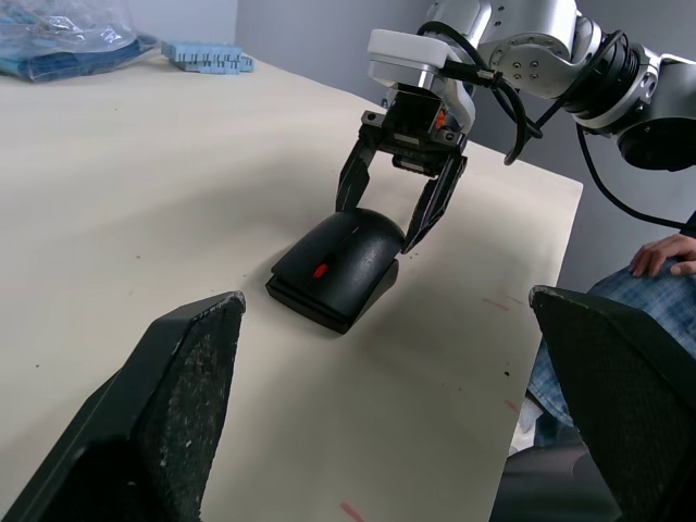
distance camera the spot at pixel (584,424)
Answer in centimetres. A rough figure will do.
8

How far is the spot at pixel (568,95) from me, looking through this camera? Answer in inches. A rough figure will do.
12

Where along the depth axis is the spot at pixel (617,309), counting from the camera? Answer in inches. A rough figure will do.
3

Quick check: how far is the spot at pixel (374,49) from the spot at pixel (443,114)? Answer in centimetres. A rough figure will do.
7

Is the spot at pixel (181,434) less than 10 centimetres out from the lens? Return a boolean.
True

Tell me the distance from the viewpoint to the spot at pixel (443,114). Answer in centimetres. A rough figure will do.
29

